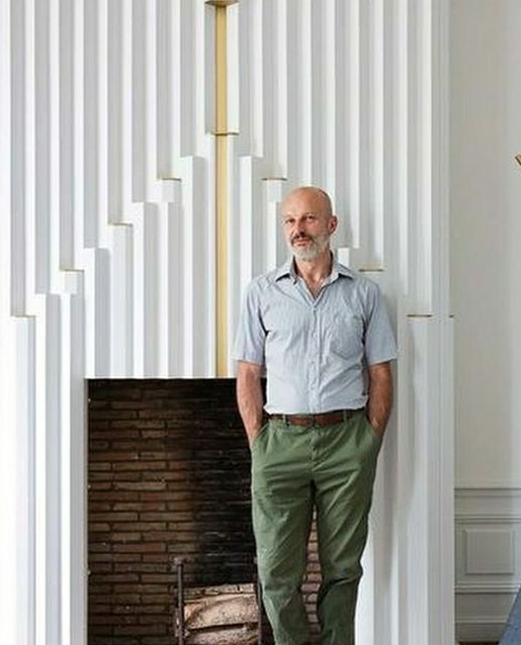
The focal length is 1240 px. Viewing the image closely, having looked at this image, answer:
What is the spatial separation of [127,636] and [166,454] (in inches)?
29.9

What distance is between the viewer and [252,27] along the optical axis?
4429 millimetres

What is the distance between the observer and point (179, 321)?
437 centimetres

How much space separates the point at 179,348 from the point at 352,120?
1011 mm

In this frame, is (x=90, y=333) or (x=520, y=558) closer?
(x=90, y=333)

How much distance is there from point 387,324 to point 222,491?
45.8 inches

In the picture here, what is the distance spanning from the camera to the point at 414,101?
4440 millimetres

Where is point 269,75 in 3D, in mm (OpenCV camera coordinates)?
(32, -874, 4430)

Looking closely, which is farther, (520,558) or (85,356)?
(520,558)

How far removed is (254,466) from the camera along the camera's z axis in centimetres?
420

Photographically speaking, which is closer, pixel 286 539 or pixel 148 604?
pixel 286 539

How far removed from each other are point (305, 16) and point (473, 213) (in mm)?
1179

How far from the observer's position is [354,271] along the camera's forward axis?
4.35m

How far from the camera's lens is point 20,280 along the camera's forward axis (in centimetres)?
432

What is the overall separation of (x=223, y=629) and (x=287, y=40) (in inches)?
85.3

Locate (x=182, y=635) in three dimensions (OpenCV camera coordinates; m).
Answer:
(-0.29, 1.16, 4.56)

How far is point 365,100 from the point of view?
4.44 m

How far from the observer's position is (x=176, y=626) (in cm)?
461

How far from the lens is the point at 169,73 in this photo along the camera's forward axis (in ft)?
14.5

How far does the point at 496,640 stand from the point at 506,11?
8.43 feet

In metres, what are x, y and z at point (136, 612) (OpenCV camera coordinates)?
(-0.50, 1.17, 4.98)
